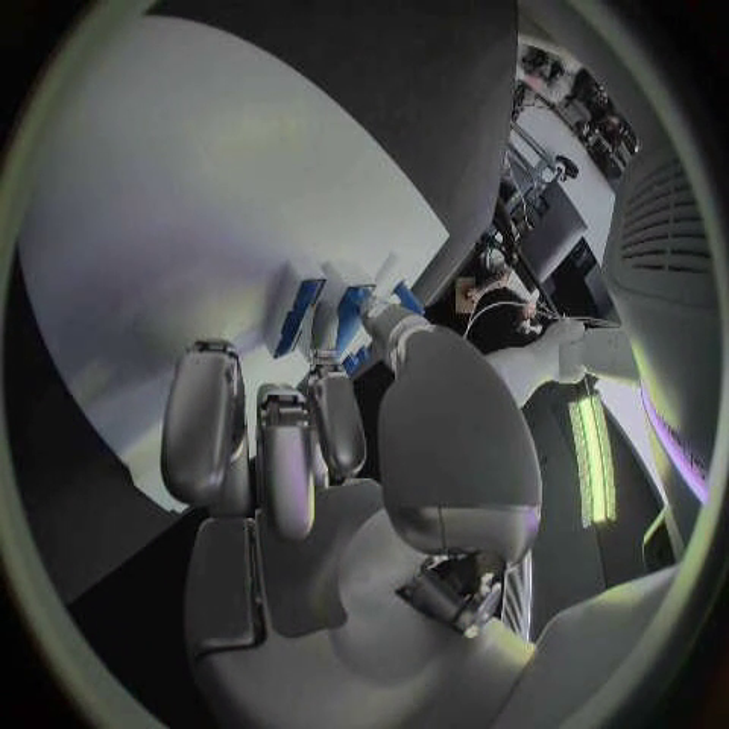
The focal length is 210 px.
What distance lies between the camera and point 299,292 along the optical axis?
111 millimetres

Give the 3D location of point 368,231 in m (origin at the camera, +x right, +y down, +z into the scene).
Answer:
(0.006, -0.074, 0.133)

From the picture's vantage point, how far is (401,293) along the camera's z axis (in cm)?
24.3

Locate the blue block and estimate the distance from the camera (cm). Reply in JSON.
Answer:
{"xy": [354, 309], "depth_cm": 13.1}

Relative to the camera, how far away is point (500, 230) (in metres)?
0.56

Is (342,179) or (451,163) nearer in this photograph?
(342,179)

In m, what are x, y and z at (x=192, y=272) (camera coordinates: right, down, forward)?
(-0.065, -0.028, 0.061)

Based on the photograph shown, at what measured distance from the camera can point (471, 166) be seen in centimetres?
16.8

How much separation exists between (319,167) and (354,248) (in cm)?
6.5

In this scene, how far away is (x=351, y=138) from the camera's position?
0.07m

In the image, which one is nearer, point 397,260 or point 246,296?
point 246,296

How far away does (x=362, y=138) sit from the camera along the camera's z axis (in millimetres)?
74

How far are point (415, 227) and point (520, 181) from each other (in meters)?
1.45

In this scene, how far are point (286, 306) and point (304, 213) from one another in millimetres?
42

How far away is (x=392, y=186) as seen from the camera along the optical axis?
0.11 metres

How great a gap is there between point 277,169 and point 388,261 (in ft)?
0.47

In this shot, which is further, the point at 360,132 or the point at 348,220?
the point at 348,220

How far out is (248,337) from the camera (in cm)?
11.5
